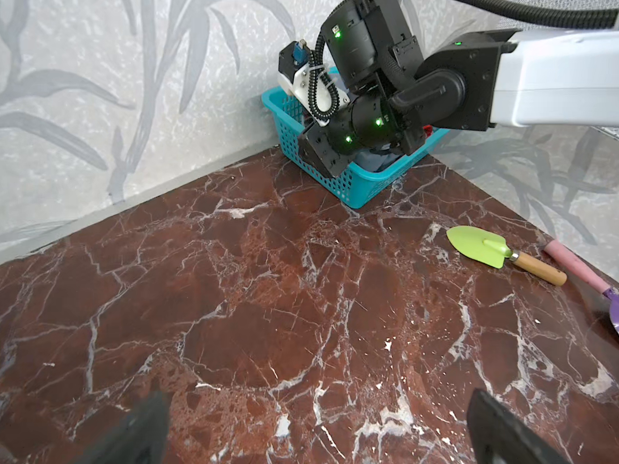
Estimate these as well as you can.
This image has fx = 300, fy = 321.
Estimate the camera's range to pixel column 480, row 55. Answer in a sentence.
The distance between the lens and pixel column 480, row 55 is 21.8 centimeters.

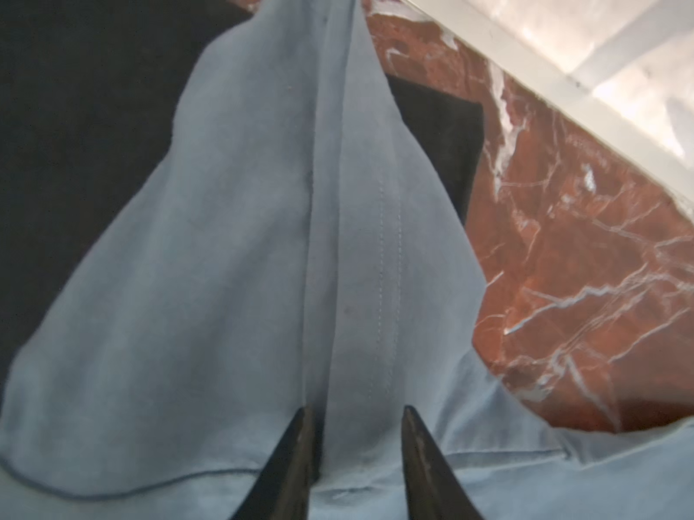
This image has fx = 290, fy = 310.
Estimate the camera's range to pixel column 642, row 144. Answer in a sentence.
The distance between the lens and pixel column 642, row 144 is 18.1 centimeters.

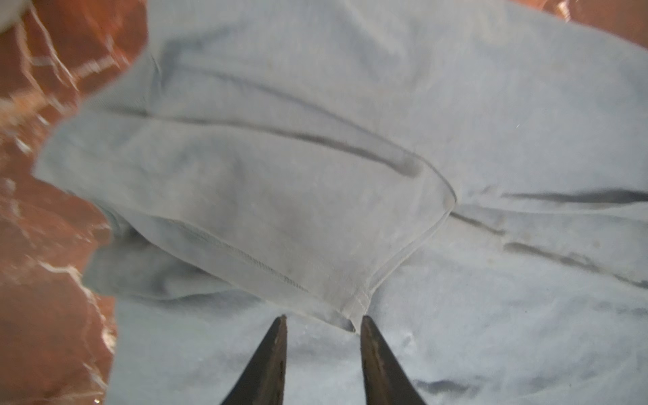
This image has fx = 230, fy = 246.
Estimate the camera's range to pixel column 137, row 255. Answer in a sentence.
The distance between the lens and pixel column 137, row 255 is 15.0 centimeters.

